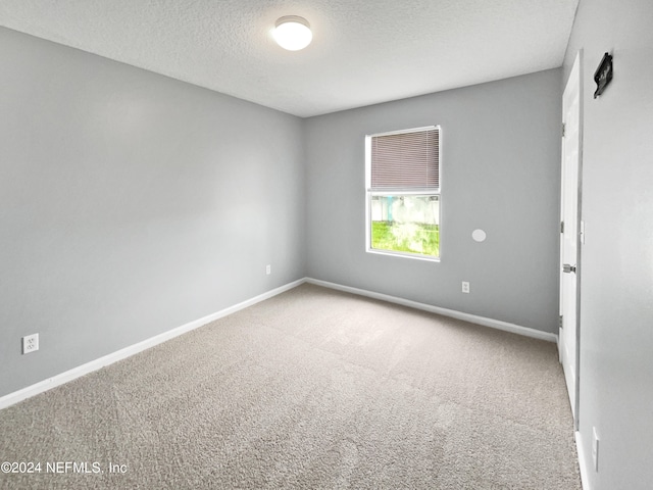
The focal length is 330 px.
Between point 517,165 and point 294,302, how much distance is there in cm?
286

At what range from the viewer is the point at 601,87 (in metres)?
1.31

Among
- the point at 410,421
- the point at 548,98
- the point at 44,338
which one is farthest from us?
the point at 548,98

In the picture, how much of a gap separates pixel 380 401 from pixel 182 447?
123 cm

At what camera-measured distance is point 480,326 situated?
3.46 meters

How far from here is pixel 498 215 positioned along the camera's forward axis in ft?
10.8

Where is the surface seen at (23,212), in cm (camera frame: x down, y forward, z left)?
(-22, 227, 206)

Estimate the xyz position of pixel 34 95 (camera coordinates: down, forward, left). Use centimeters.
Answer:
(-102, 227, 199)

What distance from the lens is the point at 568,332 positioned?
7.91ft

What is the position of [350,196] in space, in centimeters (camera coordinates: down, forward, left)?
(-64, 443, -32)

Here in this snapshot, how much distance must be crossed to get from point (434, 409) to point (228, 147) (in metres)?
3.19

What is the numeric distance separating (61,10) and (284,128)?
2671 mm

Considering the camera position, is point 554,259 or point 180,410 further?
point 554,259

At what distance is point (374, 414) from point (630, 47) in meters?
2.09

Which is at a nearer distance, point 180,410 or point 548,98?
point 180,410

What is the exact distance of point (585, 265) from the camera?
171 cm

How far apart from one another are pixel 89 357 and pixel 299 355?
168 centimetres

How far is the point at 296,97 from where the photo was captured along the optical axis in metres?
3.74

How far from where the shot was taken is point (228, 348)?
3020 mm

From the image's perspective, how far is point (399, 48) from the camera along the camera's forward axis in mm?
2480

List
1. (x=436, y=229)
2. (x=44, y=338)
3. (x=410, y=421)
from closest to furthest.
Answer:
(x=410, y=421) < (x=44, y=338) < (x=436, y=229)

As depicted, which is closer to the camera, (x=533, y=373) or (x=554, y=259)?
(x=533, y=373)

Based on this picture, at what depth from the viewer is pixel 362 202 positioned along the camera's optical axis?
434 centimetres
